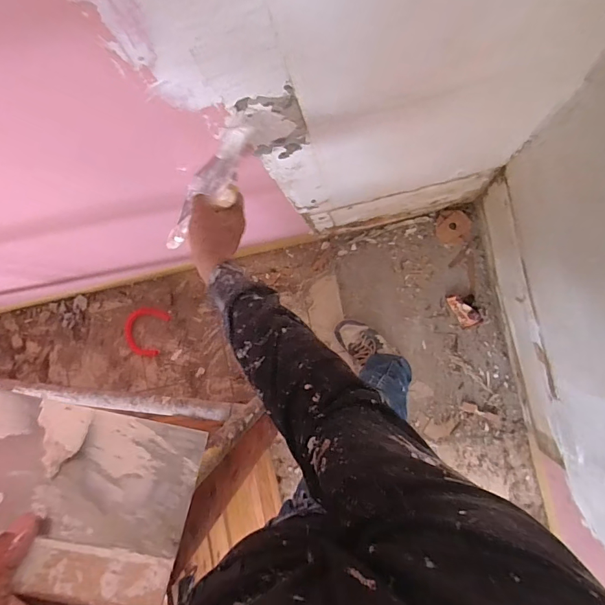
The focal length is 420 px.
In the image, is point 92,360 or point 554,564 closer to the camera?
point 554,564

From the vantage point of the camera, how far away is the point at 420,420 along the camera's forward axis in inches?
52.32

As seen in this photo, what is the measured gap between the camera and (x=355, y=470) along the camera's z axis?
27.5 centimetres

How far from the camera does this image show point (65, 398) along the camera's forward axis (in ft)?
3.38

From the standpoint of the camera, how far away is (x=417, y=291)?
4.414 ft

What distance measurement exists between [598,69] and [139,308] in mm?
1450

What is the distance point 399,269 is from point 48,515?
1.21 meters

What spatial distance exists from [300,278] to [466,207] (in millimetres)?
580

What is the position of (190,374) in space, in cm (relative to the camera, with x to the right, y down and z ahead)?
(-39.7, 25.3, 147.2)

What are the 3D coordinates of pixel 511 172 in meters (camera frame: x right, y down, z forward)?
(0.516, -0.321, 1.028)

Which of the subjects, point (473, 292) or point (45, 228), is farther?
point (473, 292)

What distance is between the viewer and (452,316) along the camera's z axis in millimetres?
1312

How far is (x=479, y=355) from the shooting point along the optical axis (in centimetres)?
129.7

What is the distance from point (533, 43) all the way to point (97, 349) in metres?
1.57

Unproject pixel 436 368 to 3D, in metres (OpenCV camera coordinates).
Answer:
(0.431, 0.211, 1.335)

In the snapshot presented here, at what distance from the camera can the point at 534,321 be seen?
1.03 meters

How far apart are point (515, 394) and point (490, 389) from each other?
0.07 metres

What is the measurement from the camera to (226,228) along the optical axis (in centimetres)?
51.2

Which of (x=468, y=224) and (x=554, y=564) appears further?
(x=468, y=224)

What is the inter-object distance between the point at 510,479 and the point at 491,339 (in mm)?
423

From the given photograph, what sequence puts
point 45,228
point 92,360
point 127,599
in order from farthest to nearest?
point 92,360 → point 45,228 → point 127,599

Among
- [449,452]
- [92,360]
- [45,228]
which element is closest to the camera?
[45,228]

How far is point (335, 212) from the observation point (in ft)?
3.69
